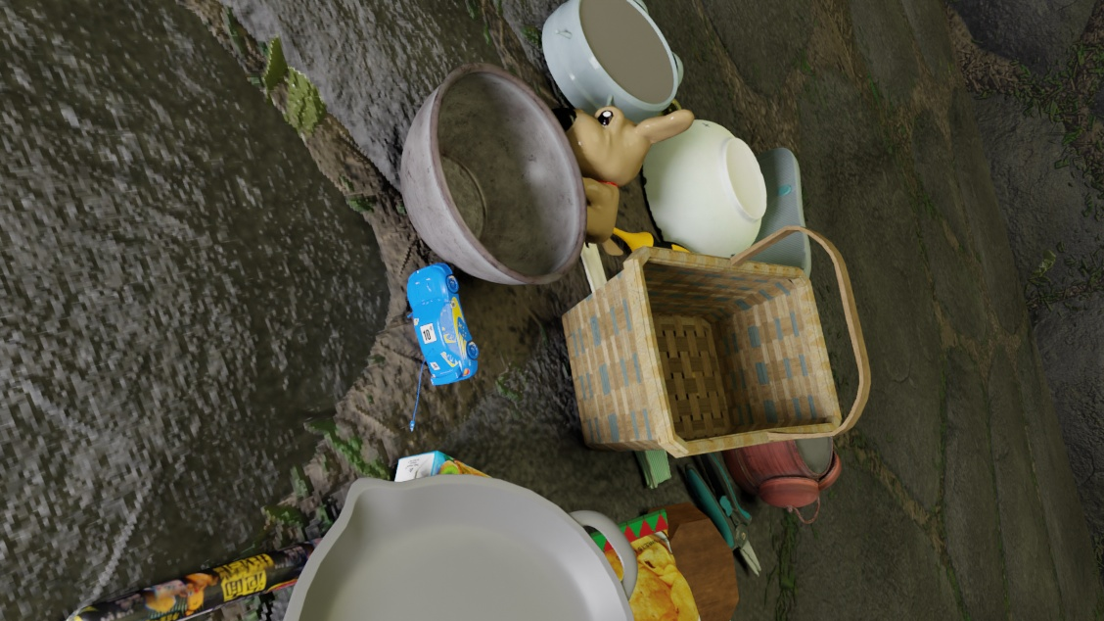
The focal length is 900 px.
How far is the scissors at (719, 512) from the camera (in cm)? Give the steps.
Edges: (698, 458), (759, 574)
Actual size across the line of sight ~ 11.9 cm
Size in pixels = sqrt((759 - 698)**2 + (574 - 458)**2) = 131 px
Depth = focal length * actual size / size in pixels = 900 * 11.9 / 131 = 81.8 cm
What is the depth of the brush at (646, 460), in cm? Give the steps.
Edges: (591, 244), (659, 483)
Actual size across the line of sight ~ 20.5 cm
Size in pixels = sqrt((659 - 591)**2 + (483 - 244)**2) = 248 px
Depth = focal length * actual size / size in pixels = 900 * 20.5 / 248 = 74.4 cm
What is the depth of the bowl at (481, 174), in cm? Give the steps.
Edges: (495, 65), (496, 283)
Actual size across the line of sight ~ 14.3 cm
Size in pixels = sqrt((496 - 495)**2 + (283 - 65)**2) = 218 px
Depth = focal length * actual size / size in pixels = 900 * 14.3 / 218 = 59.0 cm
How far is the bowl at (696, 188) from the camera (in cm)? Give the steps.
Edges: (704, 120), (704, 254)
Actual size across the line of sight ~ 13.1 cm
Size in pixels = 254 - 120 = 134 px
Depth = focal length * actual size / size in pixels = 900 * 13.1 / 134 = 88.0 cm
